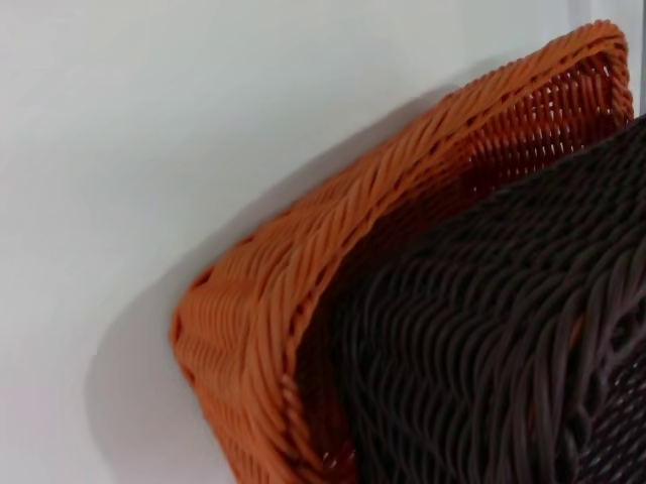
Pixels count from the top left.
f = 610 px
Q1. What depth does the camera see the surface at (287, 267) at? (Unit: m) Answer in a sentence.
A1. That's 0.169 m.

Q2. Out of the surface at (229, 452) and the surface at (542, 157), which is closer in? Tell me briefly.
A2. Closer: the surface at (229, 452)

Q3. need distance the surface at (504, 81) to the surface at (71, 329)
(Unit: m) Tell me briefly.
A3. About 0.192 m, straight-line.

